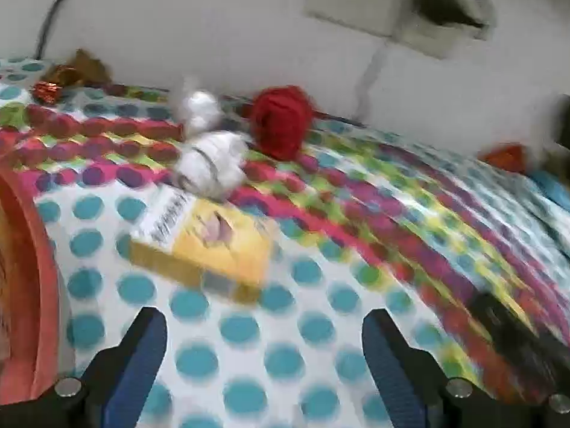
> Test: the yellow box width greater than 0.04 m? Answer yes or no.
Yes
> What's the real length of the yellow box, longest dimension?
Somewhere around 0.085 m.
> What is the distance between the camera and the spotted tabletop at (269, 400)?
Depth: 0.192 m.
> Report the depth value at the wall socket.
I'd say 0.323 m.
> Which object has the greater depth, the yellow box or the red basket?
The farther one is the yellow box.
